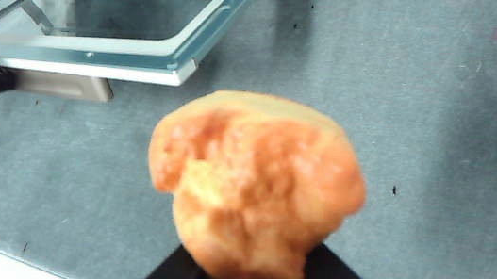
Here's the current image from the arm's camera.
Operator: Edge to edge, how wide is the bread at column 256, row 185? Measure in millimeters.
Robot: roughly 43 millimeters
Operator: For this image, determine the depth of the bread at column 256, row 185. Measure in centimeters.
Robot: It's 8.4 centimeters away.
